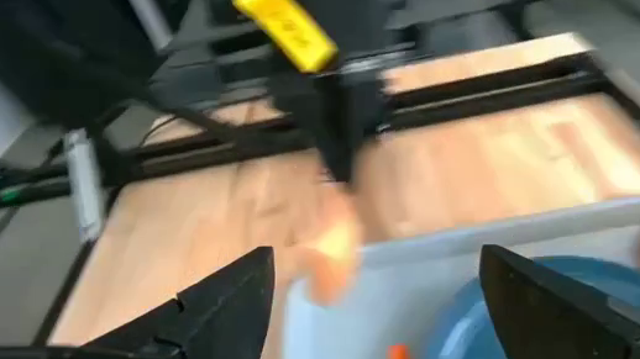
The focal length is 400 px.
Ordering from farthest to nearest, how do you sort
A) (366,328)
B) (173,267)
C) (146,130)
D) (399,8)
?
(146,130) > (173,267) > (366,328) > (399,8)

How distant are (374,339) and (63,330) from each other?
356 mm

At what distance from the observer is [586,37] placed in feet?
7.256

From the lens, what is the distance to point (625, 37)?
2.122 meters

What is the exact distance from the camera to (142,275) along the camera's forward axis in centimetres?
49.7

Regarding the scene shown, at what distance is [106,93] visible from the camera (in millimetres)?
551

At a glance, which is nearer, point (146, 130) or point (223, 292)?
point (223, 292)

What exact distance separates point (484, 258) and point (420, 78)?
602 millimetres

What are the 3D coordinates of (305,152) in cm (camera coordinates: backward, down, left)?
(-60.3, -4.0, 2.0)

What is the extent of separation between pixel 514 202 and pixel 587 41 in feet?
7.561

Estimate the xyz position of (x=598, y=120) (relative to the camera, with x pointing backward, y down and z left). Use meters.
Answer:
(-0.509, -0.079, -0.370)

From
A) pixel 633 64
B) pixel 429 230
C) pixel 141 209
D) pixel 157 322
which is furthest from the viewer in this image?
pixel 633 64

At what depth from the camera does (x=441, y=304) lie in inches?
14.63

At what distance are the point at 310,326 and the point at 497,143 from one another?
33.9 centimetres

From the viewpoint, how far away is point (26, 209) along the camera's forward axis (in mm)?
695

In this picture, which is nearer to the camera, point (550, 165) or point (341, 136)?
point (341, 136)

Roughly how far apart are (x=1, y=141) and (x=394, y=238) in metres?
3.169

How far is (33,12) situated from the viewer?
0.502 metres

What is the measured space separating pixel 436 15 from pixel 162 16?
212.3cm

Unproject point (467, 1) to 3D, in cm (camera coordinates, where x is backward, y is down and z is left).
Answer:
(-280.4, -126.2, -105.0)

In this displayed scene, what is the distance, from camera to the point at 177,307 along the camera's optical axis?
0.229ft

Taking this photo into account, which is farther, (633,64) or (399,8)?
(633,64)

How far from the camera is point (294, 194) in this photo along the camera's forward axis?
542 millimetres
